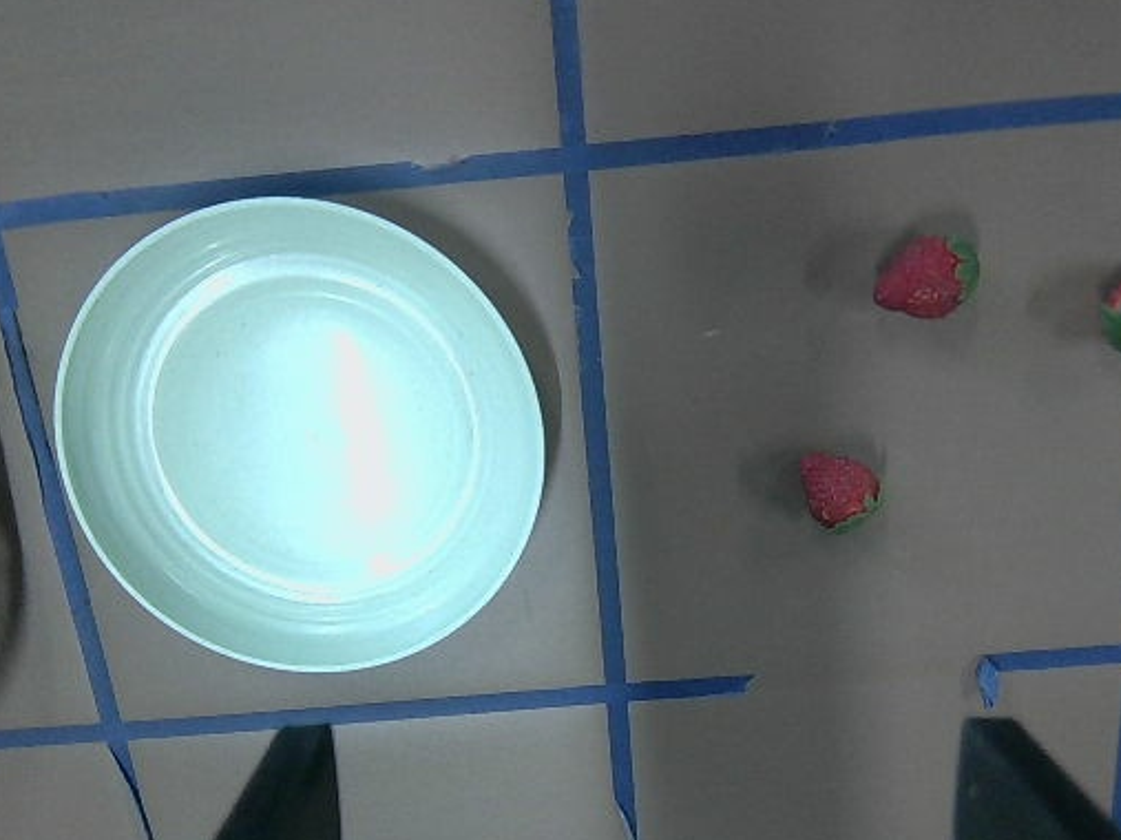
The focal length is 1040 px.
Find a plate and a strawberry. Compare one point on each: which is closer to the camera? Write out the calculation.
Plate: pixel (299, 423), depth ≈ 43.4 cm
Strawberry: pixel (929, 279), depth ≈ 38.8 cm
Compare the depths: 38.8 < 43.4
Closer: strawberry
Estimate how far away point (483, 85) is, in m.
0.394
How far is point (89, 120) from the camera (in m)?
0.399
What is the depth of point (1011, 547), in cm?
45.6
